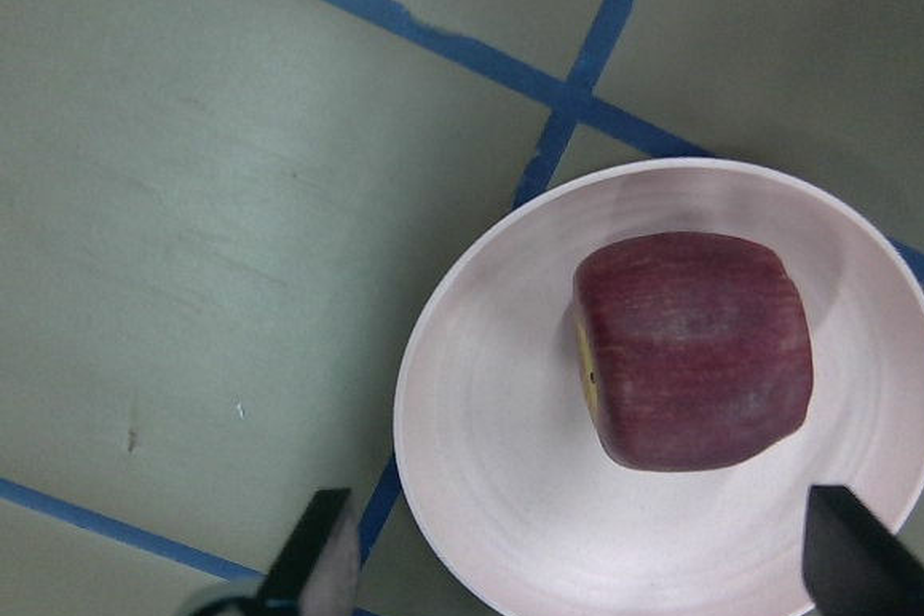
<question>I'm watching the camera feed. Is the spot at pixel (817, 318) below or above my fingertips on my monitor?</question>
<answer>The spot at pixel (817, 318) appears above the fingertips in the 2D image.</answer>
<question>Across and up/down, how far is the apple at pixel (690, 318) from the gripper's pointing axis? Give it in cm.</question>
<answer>The alignment correction needed for the apple at pixel (690, 318) in the gripper's own frame is 3.4 centimeters to the right and 3.0 centimeters up.</answer>
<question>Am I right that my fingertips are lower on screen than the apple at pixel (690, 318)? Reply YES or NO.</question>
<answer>YES.</answer>
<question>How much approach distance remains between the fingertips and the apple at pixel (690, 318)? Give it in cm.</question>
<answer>Estimated 5.8 centimeters.</answer>
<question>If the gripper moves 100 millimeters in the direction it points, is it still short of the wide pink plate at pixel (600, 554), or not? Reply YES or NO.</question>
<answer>YES.</answer>
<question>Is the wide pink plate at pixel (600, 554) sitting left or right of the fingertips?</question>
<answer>Right, that's it.</answer>
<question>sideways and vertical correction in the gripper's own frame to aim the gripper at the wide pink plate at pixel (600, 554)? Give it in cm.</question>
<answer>The sideways and vertical offset from the gripper's axis to the wide pink plate at pixel (600, 554) is 1.7 centimeters to the right and 8.4 centimeters down.</answer>
